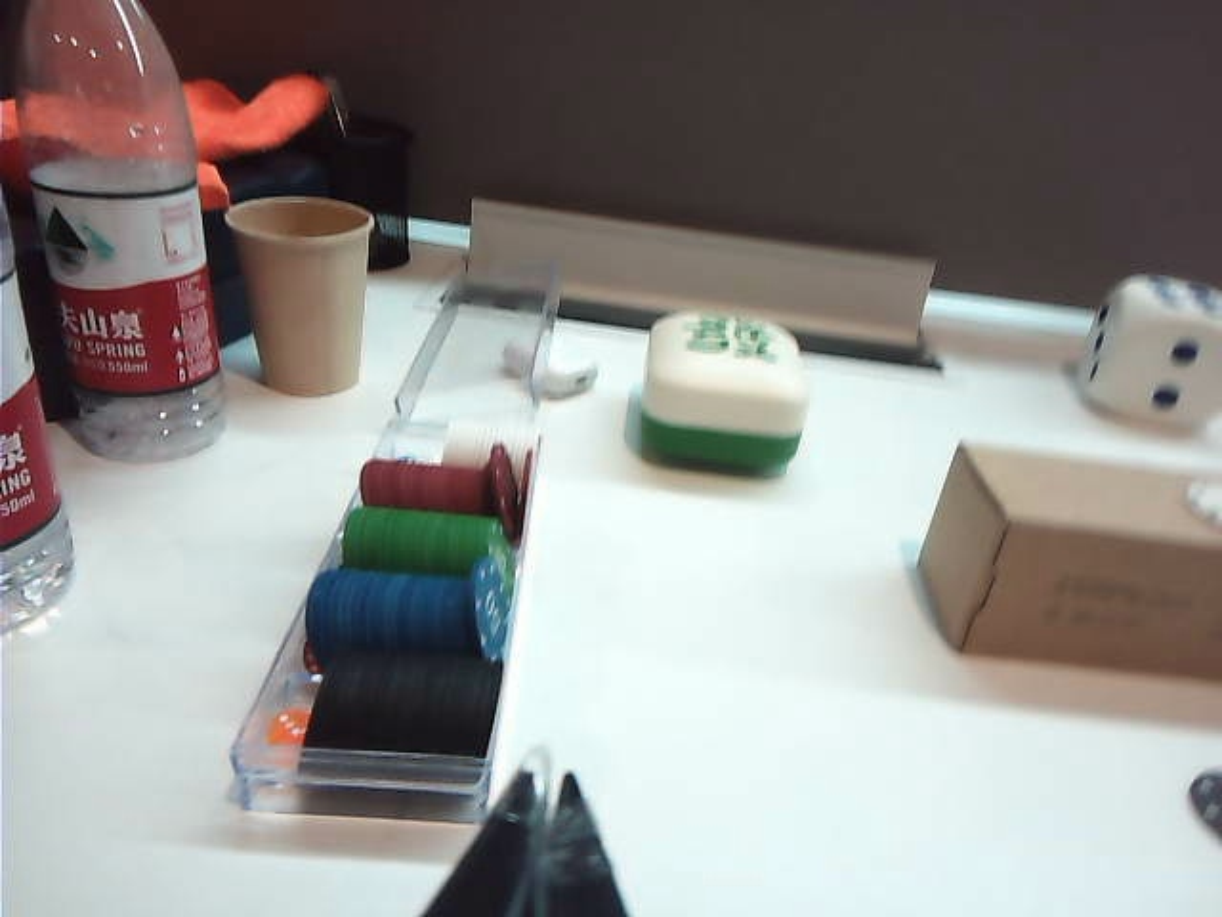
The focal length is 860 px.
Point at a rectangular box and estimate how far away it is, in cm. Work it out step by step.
Position in the image: (1054, 558)
Edges: (1065, 662), (1086, 463)
Size in the image = √((1086 - 1065)² + (662 - 463)²) = 200 px
Real size ≈ 8.4 cm
Distance = focal length × real size / size in the image = 860 × 8.4 / 200 = 36.1 cm
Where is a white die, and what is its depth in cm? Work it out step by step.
Position in the image: (1152, 362)
Edges: (1143, 419), (1170, 278)
Size in the image = √((1170 - 1143)² + (419 - 278)²) = 144 px
Real size ≈ 10.0 cm
Distance = focal length × real size / size in the image = 860 × 10.0 / 144 = 59.7 cm
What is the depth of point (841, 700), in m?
0.325
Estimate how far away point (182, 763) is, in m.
0.272
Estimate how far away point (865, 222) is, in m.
0.704
